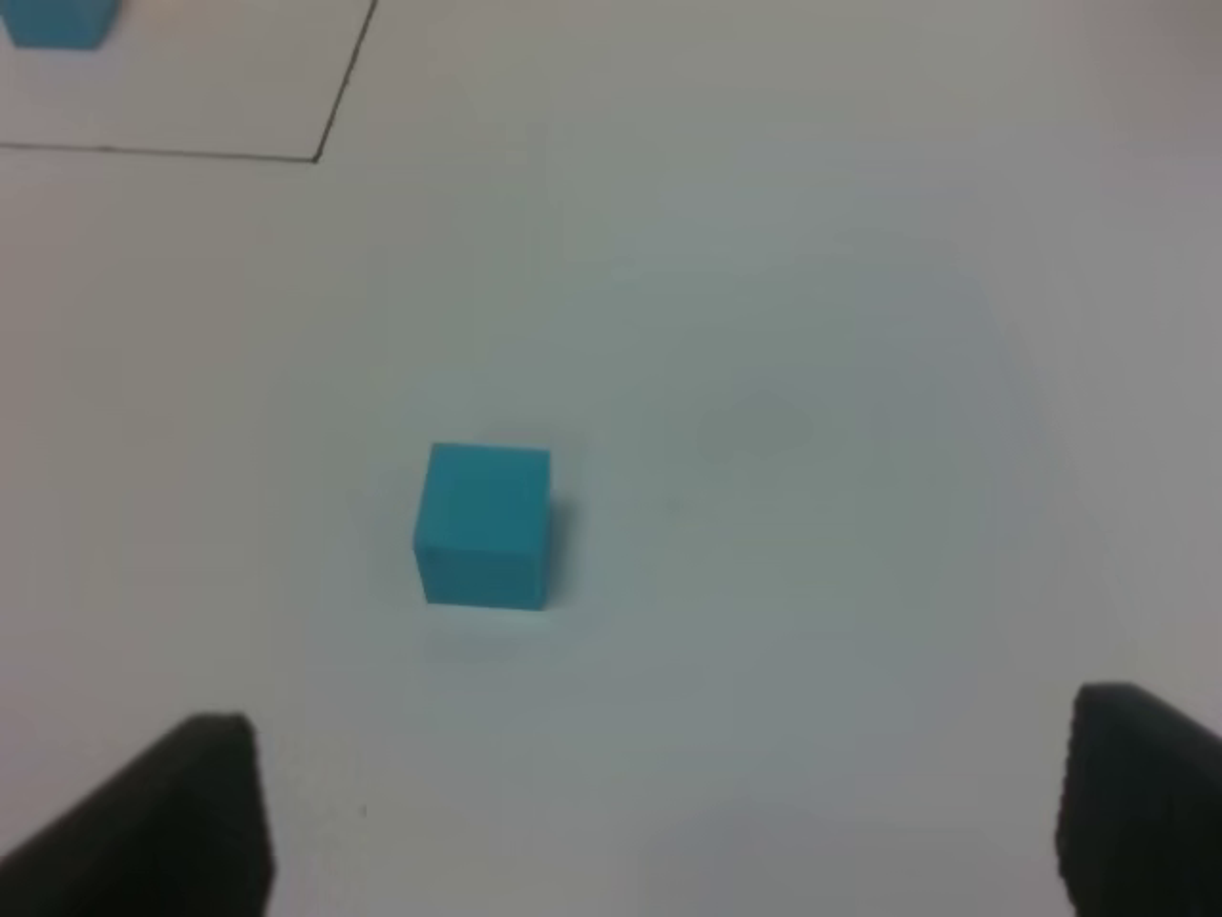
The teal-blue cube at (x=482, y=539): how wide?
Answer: Roughly 4.2 cm.
